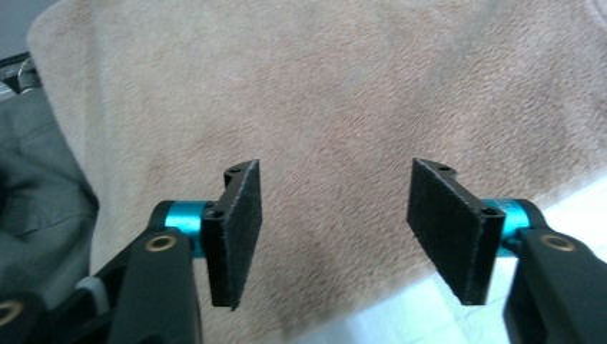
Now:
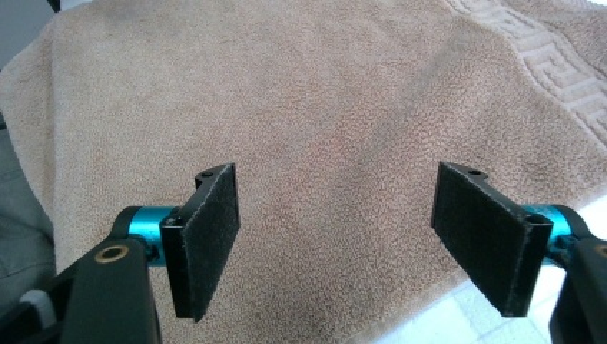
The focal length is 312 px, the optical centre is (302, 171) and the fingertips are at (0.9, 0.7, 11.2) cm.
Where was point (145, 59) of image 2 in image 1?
[186, 8]
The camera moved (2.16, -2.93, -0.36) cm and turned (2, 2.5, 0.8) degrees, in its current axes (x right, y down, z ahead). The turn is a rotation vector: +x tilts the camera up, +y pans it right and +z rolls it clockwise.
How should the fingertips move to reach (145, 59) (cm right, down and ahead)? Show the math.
Same point in image 1: (186, 8)
Lens distortion: small
Corrected for the turn = (186, 8) rotated by (-2, -2.5, -0.8) degrees = (170, 21)
Shift in y = 21 − 59 = -38 px
Pixels from centre = 21 − 171 = -150 px
Depth = (focal length × move down − pixels from centre × move ahead) ÷ shift = (312 × (-2.93) − (-150) × (-0.36)) ÷ (-38) = (-914.16 − 54) ÷ (-38) = -968.16 ÷ (-38) = 25.5 cm
Right of the camera ≈ -13.0 cm
Down from the camera ≈ -9.2 cm
From the fingertips = (right, down, depth) − fingertips = (-13.0, -9.2, 25.5) − (0.9, 0.7, 11.2) = (-13.9, -9.9, 14.3) cm
Between the fingers? no
